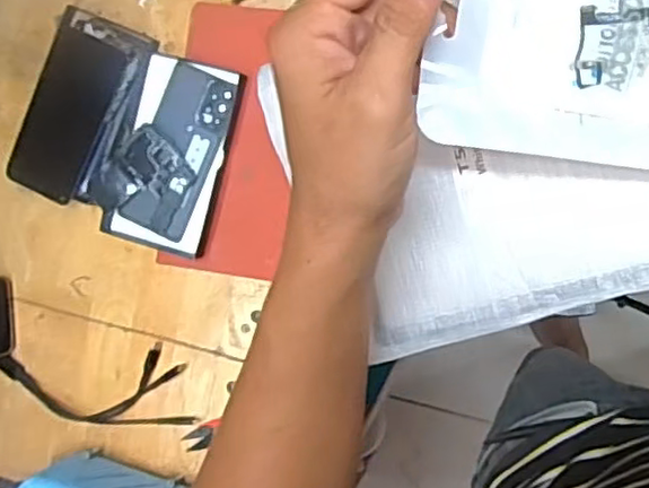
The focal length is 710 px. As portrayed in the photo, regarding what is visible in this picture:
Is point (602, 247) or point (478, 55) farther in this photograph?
point (602, 247)

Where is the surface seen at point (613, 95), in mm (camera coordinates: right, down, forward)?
(117, -60, 269)

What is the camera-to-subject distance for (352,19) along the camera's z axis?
27.1cm

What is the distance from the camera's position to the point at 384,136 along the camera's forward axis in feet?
0.843

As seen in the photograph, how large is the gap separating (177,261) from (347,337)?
0.415 meters

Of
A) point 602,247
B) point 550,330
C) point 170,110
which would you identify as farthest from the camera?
point 550,330

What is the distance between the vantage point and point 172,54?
2.243 feet

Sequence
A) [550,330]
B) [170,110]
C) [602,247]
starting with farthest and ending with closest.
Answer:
1. [550,330]
2. [170,110]
3. [602,247]

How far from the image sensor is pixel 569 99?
0.889 feet

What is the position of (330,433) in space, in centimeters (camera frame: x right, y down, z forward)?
(0.5, 8.2, 32.6)

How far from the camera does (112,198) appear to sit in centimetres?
70.6

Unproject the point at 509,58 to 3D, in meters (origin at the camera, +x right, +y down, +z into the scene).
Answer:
(0.073, -0.074, 0.267)

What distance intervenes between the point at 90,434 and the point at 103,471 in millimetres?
47

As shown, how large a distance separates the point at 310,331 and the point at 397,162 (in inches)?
3.08

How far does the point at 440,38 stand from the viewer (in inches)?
10.62

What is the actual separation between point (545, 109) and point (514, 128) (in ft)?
0.049

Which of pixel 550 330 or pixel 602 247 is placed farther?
pixel 550 330

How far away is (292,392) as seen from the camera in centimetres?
30.6

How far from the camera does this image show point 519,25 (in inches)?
10.31

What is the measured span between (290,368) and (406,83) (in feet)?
0.413

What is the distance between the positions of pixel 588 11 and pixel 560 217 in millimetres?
100

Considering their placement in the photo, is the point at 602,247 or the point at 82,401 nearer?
the point at 602,247

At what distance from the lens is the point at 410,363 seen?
1.263m
